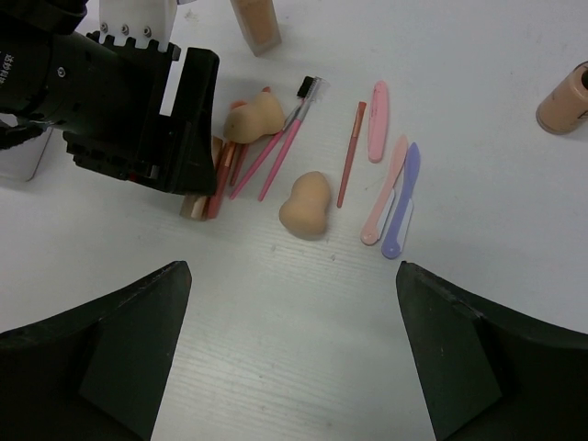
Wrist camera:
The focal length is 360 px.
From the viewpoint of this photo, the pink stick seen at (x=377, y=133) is 13in away.
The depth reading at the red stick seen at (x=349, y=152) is 13in.
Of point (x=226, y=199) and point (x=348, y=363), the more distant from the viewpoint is point (x=226, y=199).
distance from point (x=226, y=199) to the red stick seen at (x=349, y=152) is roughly 5in
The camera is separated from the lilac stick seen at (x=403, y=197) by 12in.
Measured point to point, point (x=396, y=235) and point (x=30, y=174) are 14in apart.
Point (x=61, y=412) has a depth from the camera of 3in.
